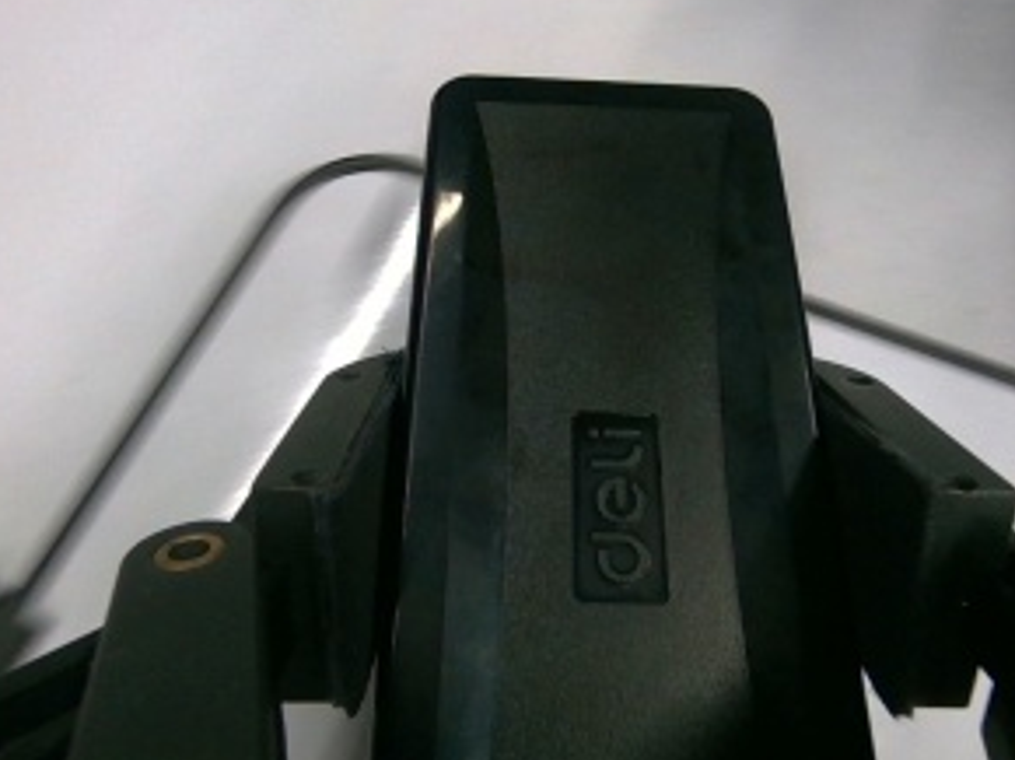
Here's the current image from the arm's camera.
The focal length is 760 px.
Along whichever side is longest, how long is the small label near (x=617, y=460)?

Approx. 1.9 cm.

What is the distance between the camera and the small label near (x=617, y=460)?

Approx. 7.9 cm.

